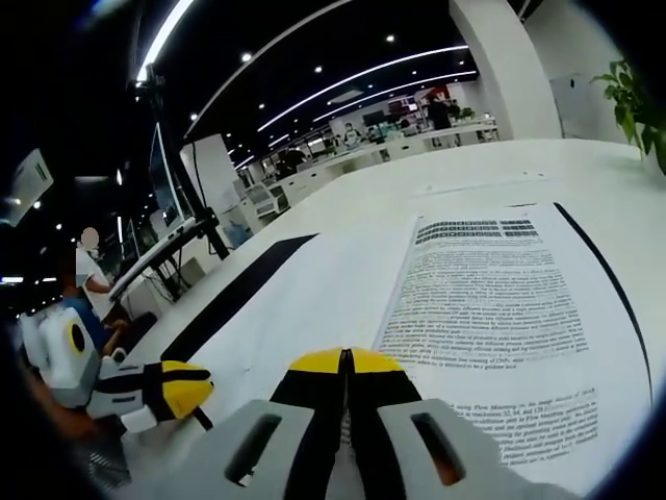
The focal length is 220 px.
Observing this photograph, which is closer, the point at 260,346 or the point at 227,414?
the point at 227,414

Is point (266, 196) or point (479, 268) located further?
point (266, 196)

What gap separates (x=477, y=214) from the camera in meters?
0.212

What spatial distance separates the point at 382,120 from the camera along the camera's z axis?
15.356ft

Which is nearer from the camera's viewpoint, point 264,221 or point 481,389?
point 481,389

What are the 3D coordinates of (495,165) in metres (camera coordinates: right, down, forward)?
(0.350, -0.207, 0.379)

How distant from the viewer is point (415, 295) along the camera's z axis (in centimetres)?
15.0

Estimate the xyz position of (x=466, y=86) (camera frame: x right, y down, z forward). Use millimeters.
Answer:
(3407, -4615, 3923)

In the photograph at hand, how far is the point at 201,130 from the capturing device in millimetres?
3456

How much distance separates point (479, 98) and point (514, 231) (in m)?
6.664

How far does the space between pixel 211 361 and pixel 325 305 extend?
0.432ft

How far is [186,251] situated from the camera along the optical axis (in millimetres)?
1577

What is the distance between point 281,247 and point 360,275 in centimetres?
23.8

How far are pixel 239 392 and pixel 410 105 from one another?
5.275m

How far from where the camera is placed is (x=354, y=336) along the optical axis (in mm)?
141

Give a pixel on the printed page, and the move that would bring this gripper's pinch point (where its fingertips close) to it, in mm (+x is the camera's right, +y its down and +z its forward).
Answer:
(489,302), offset (89, -33, -12)

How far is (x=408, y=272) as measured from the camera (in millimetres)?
176

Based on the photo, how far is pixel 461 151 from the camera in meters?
0.630
